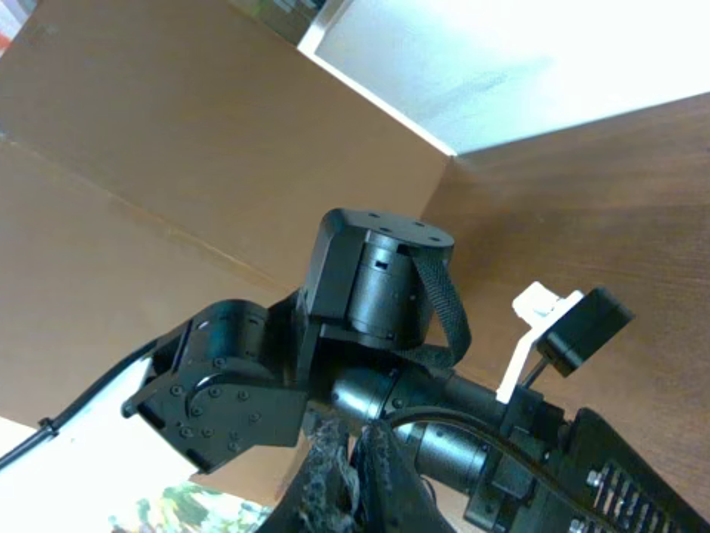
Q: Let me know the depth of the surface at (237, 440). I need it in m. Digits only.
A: 0.232
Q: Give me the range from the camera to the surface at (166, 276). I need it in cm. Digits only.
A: 85.0
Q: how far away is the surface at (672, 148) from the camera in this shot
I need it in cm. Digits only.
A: 52.8
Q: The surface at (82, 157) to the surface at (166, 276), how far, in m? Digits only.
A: 0.237
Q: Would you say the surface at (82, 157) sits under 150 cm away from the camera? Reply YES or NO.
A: YES
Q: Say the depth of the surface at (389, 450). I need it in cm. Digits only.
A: 7.7
